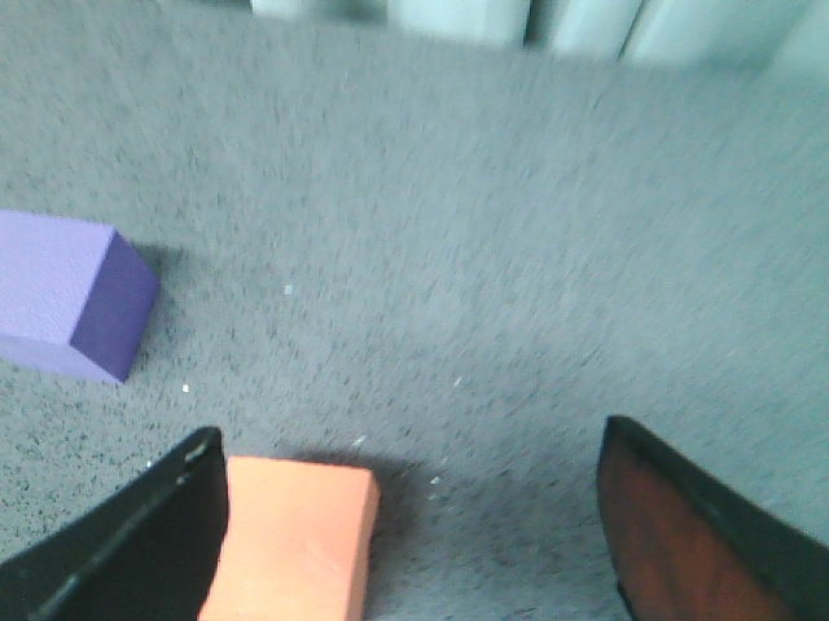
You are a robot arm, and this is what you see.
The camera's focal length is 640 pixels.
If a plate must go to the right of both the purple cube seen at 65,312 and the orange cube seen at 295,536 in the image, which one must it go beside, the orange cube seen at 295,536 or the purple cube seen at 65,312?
The orange cube
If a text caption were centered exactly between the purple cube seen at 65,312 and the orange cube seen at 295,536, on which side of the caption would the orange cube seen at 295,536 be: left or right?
Right
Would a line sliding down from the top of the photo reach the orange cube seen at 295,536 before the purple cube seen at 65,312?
No
